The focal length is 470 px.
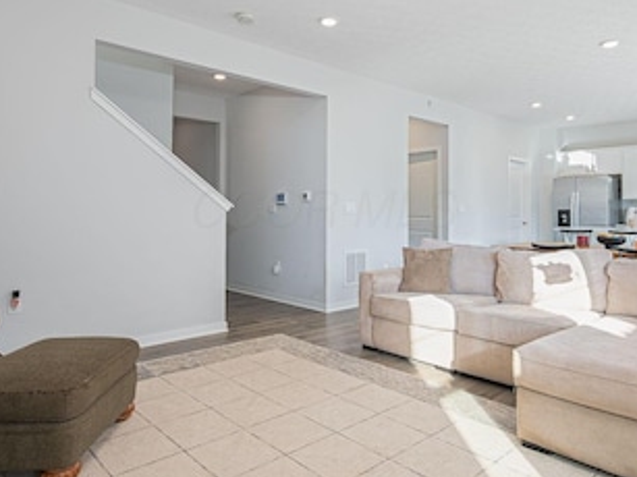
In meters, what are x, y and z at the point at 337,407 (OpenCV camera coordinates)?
(0.11, 0.92, 2.66)

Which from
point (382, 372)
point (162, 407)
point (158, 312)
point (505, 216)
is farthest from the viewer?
point (505, 216)

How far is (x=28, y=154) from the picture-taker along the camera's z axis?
10.6ft

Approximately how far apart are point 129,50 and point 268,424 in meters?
3.03

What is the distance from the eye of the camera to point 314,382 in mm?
3029

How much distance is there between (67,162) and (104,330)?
1.29 meters

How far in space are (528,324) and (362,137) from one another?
320 cm

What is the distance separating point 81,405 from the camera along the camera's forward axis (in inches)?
75.6

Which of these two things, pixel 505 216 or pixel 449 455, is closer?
pixel 449 455

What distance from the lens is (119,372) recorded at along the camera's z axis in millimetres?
2287

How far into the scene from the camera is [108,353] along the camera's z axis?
223 cm

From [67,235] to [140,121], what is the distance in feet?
6.32

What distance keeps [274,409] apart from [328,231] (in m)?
2.77

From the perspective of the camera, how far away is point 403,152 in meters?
5.93

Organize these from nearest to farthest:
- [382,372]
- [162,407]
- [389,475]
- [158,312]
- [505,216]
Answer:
[389,475] < [162,407] < [382,372] < [158,312] < [505,216]

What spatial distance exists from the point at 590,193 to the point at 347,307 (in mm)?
5234

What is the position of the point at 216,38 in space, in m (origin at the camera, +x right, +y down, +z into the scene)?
(-0.91, -1.83, 4.11)

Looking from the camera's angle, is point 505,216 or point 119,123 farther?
point 505,216

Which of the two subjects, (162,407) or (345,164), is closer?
(162,407)

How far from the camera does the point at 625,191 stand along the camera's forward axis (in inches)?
301

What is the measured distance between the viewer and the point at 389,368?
3.32 meters

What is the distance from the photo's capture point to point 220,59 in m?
4.16

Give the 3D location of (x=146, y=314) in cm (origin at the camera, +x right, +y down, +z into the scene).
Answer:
(-140, 60, 387)
